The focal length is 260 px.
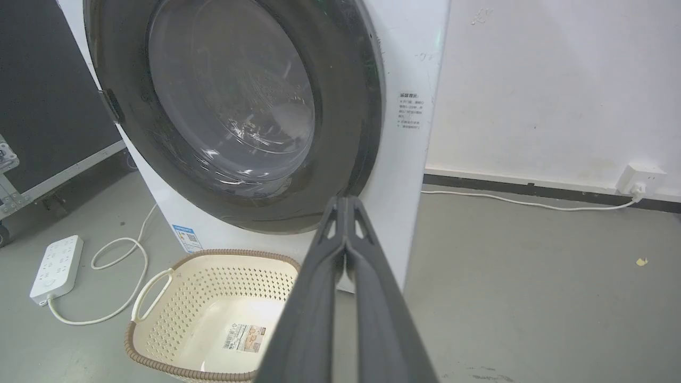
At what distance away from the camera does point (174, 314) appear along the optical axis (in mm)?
545

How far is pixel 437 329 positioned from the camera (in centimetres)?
56.9

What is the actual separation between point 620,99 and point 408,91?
80.2 centimetres

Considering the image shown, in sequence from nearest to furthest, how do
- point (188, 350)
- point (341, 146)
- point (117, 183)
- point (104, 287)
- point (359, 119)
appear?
point (359, 119), point (341, 146), point (188, 350), point (104, 287), point (117, 183)

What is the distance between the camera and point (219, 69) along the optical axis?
0.424 metres

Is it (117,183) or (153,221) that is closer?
(153,221)

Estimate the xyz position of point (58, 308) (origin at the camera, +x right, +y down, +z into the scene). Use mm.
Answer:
(-745, 321, 651)

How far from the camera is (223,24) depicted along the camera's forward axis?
367 millimetres

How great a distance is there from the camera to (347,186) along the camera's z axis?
369 mm

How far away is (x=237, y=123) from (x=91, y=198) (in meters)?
1.072

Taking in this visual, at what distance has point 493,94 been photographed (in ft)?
2.523

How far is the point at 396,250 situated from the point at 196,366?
1.559 ft

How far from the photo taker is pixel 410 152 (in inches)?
14.39

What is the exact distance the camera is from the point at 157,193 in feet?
2.016

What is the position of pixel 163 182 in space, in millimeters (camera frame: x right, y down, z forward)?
(-393, -14, 581)

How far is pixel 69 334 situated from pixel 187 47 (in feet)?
2.414

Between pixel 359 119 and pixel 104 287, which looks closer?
pixel 359 119

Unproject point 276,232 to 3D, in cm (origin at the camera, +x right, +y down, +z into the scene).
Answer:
(-11.4, 8.1, 48.5)

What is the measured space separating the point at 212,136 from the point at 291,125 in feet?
0.592

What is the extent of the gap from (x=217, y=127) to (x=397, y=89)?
35.6cm

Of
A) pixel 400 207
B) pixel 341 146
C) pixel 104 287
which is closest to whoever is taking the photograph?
pixel 341 146

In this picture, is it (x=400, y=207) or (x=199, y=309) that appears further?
(x=199, y=309)

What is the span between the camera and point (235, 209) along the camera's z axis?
0.488 m
